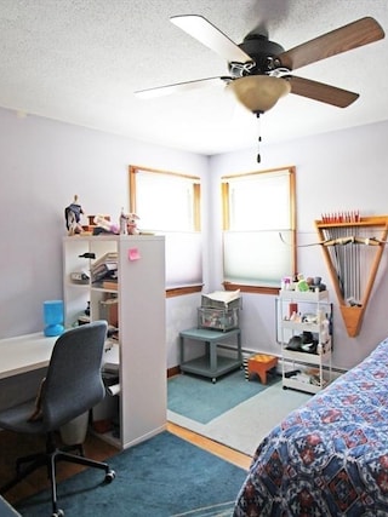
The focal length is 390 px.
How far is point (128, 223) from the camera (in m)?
2.787
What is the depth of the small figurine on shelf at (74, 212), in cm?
307.4
